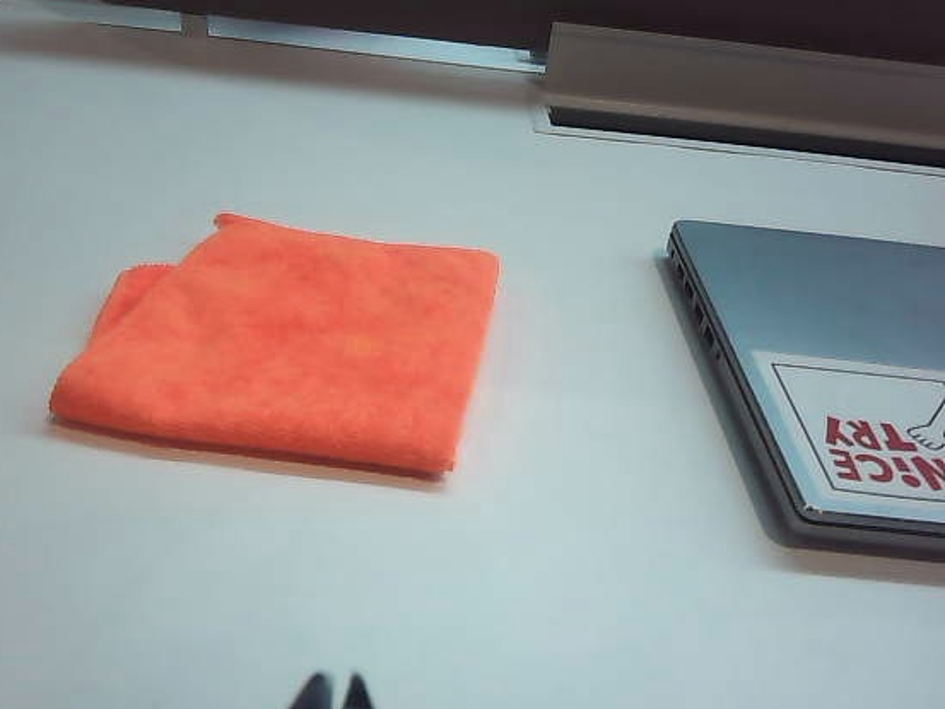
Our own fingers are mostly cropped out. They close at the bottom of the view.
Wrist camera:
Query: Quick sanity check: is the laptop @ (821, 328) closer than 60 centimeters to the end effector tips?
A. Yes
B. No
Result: A. Yes
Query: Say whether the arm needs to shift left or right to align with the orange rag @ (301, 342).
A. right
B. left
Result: B. left
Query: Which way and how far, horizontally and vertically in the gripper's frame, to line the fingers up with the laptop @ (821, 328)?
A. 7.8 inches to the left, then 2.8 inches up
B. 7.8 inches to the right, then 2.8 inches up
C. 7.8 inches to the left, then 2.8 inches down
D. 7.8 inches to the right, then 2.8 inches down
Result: D. 7.8 inches to the right, then 2.8 inches down
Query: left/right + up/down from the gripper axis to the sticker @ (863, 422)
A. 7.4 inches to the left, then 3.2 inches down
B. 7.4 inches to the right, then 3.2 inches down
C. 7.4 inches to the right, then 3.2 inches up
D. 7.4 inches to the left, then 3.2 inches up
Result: B. 7.4 inches to the right, then 3.2 inches down
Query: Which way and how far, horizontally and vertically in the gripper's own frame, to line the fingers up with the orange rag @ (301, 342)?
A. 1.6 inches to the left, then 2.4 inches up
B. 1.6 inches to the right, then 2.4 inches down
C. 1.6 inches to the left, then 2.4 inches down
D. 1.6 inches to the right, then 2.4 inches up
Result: C. 1.6 inches to the left, then 2.4 inches down
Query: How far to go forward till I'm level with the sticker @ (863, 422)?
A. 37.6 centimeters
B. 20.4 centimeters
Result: B. 20.4 centimeters
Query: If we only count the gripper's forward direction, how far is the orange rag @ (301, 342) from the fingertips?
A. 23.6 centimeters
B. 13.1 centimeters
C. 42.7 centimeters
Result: A. 23.6 centimeters
